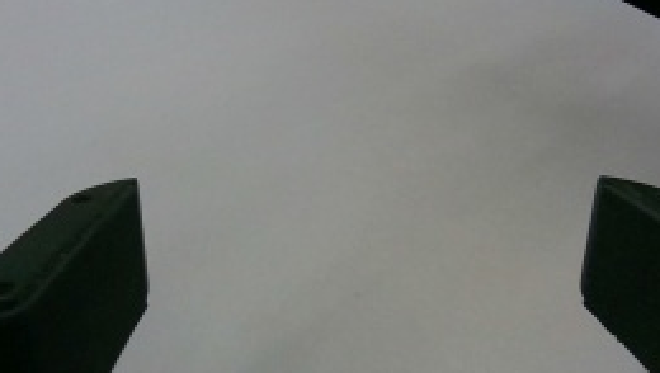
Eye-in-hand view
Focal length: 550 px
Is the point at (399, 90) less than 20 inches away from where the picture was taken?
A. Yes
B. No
A. Yes
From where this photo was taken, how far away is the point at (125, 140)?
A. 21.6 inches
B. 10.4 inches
B. 10.4 inches
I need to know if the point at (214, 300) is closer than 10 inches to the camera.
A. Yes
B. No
A. Yes
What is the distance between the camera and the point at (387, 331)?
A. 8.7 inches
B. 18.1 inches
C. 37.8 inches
A. 8.7 inches
